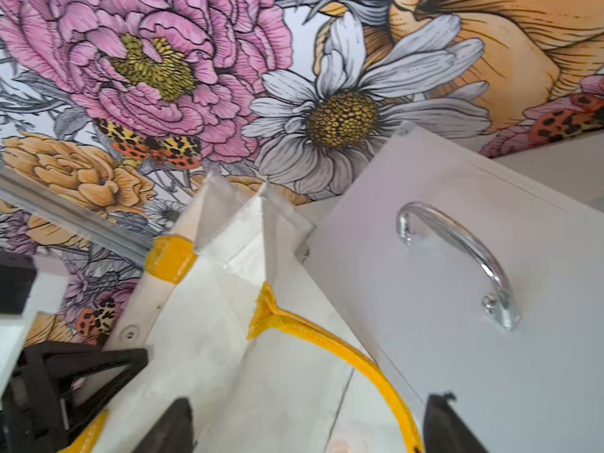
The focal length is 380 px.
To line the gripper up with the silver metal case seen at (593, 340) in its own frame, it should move 15.0 centimetres to the right and 6.4 centimetres down.
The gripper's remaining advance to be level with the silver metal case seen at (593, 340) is 8.4 centimetres.
